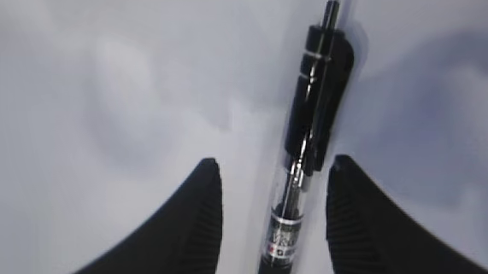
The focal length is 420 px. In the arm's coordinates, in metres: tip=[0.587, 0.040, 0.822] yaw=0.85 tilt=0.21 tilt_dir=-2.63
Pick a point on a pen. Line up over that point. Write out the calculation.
Pen: pixel (312, 132)
Spot straight below the gripper: (281, 136)
Offset right in the picture ~ 0.011 m
Offset up in the picture ~ 0.003 m
Picture right, in the arm's axes = (cos(yaw), sin(yaw)) = (cos(0.85), sin(0.85)) = (0.660, 0.751)
Picture up, in the arm's axes = (-sin(yaw), cos(yaw)) = (-0.751, 0.660)
Move = offset right * picture right + offset up * picture up = 0.011 * (0.660, 0.751) + 0.003 * (-0.751, 0.660) = (0.005, 0.010) m
New position = tip + move = (0.587, 0.040) + (0.005, 0.010) = (0.592, 0.050) m
Length of the move = sqrt(0.005**2 + 0.010**2) = 0.011 m
Lined up before the move (within 0.02 m)? 0.011 < 0.02, so yes
